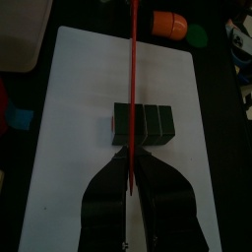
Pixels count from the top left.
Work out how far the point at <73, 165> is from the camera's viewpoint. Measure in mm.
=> 198
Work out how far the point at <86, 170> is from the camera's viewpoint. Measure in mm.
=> 199
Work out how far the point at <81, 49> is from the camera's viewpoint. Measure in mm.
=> 262
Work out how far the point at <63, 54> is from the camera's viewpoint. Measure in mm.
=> 255
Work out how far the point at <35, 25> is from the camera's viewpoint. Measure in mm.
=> 272
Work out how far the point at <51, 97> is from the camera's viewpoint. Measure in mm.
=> 228
